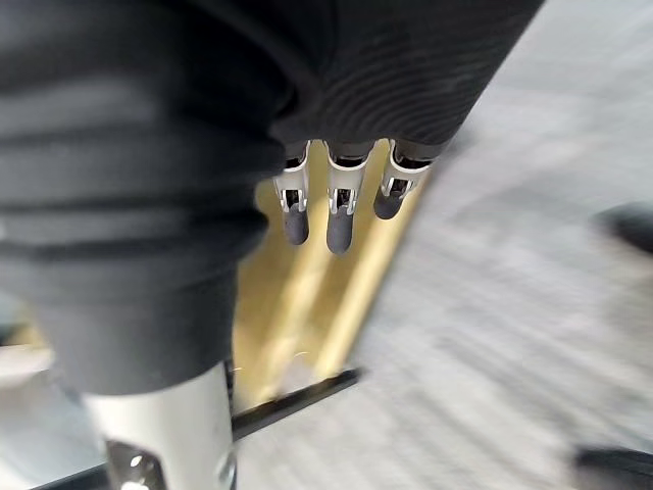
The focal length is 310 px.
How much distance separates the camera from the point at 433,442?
1.832ft

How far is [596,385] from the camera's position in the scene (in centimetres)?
44.1

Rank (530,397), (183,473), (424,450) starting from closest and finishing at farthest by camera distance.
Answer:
(183,473) < (530,397) < (424,450)

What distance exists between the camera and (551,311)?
480mm

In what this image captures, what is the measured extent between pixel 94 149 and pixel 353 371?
2.245 feet

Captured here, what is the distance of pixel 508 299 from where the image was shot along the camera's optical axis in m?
0.513

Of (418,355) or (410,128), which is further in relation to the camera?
(418,355)

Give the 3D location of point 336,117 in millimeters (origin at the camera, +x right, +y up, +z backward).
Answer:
(4, 32, -70)

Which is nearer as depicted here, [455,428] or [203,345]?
[203,345]

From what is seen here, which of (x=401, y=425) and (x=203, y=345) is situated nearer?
(x=203, y=345)

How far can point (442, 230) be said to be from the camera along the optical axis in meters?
0.581

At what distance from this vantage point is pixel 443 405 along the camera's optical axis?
1.818ft

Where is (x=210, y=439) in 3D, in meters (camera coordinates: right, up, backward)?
(-0.022, -0.038, -0.064)

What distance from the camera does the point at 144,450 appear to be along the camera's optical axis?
0.181 feet

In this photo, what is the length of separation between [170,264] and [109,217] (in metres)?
0.010

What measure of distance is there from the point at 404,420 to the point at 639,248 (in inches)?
18.26

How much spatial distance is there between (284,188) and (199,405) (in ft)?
0.315

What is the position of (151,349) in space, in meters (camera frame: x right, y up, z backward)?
(-0.027, -0.015, -0.051)

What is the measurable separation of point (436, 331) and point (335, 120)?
57.2 centimetres

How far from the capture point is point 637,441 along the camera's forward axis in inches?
16.00

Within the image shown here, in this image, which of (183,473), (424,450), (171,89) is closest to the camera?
(171,89)

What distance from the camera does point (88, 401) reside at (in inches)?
2.09

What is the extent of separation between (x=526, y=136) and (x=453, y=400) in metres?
0.472
